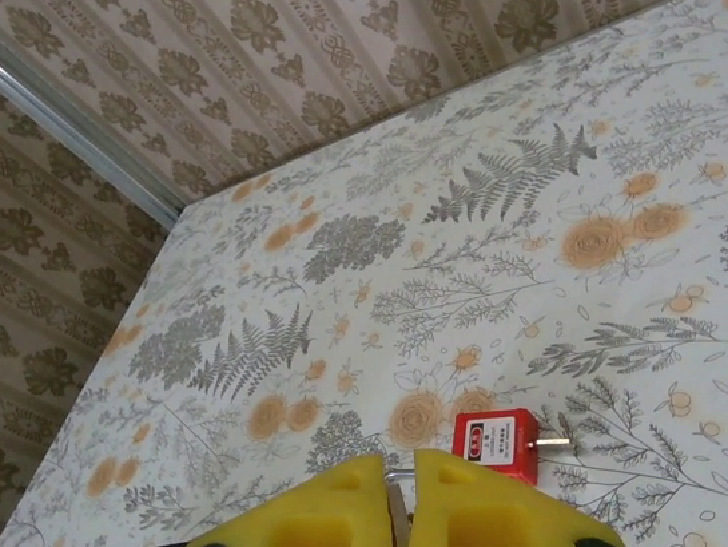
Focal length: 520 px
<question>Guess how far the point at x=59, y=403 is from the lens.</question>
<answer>about 28.4 inches</answer>
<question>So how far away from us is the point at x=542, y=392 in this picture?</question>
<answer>about 12.2 inches</answer>
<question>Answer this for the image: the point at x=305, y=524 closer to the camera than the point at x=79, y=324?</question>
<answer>yes</answer>
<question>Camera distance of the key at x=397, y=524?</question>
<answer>about 2.7 inches</answer>
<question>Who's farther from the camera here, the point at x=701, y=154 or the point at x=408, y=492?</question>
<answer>the point at x=701, y=154</answer>
